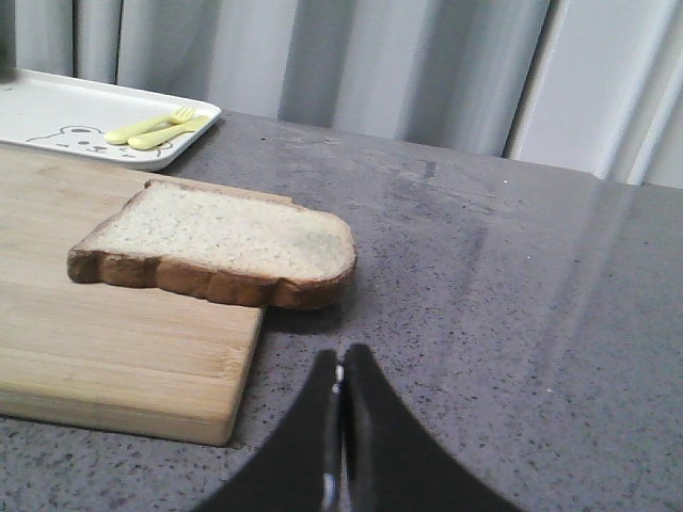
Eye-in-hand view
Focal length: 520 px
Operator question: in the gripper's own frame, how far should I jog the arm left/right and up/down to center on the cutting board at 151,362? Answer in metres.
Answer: left 0.080 metres, then down 0.050 metres
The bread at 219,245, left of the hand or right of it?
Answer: left
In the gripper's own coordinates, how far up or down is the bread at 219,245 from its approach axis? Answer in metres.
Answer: down 0.030 metres
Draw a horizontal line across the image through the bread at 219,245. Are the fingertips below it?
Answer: yes
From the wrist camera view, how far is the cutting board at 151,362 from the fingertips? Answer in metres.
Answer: 0.128 metres
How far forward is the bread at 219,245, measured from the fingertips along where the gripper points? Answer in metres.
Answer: 0.166 metres
